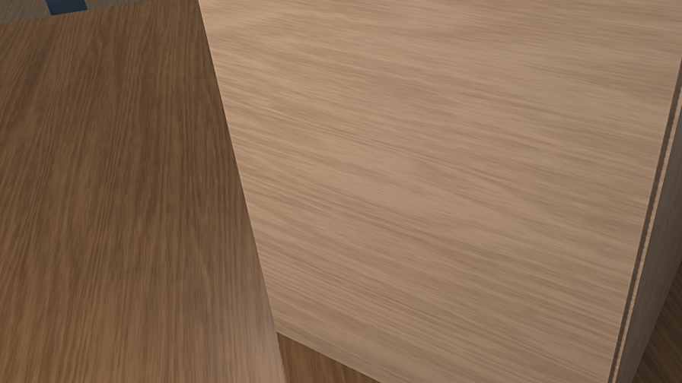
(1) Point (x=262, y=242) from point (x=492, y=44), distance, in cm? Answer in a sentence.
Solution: The vector from point (x=262, y=242) to point (x=492, y=44) has a length of 27.6 cm.
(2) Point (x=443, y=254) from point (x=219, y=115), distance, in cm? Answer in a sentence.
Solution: The vector from point (x=443, y=254) to point (x=219, y=115) has a length of 55.6 cm.
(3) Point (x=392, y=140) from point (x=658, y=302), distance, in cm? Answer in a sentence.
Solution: The vector from point (x=392, y=140) to point (x=658, y=302) has a length of 28.3 cm.
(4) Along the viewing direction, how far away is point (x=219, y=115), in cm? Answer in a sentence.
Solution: Relative to the camera, point (x=219, y=115) sits at a depth of 91.6 cm.
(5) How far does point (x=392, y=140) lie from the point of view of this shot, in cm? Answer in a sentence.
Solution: The distance between the camera and point (x=392, y=140) comes out to 39.6 cm.
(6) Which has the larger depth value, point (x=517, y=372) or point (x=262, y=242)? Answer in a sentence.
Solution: Out of point (x=517, y=372) and point (x=262, y=242), the one further from the camera is point (x=262, y=242).
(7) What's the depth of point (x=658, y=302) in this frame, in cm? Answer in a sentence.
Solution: The camera depth at point (x=658, y=302) is 53.5 cm.
